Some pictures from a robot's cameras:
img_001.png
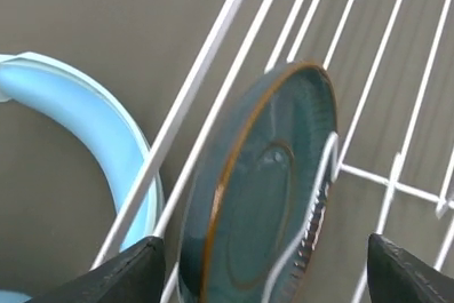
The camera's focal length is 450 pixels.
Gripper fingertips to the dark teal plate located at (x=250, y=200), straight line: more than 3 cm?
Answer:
Yes.
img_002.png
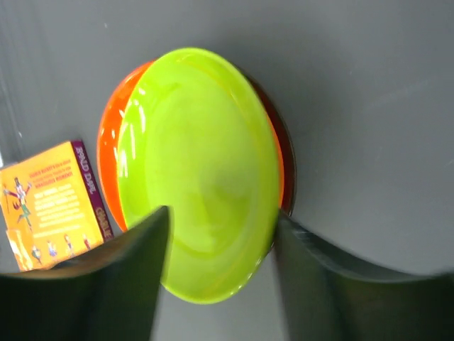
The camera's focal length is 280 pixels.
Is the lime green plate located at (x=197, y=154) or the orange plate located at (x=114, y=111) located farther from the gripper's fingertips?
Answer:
orange plate
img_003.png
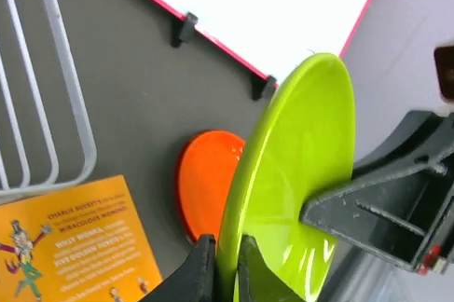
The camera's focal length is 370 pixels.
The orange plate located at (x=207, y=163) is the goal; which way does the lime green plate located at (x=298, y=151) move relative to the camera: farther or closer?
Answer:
farther
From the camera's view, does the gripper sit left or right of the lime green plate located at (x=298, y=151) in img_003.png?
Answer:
left
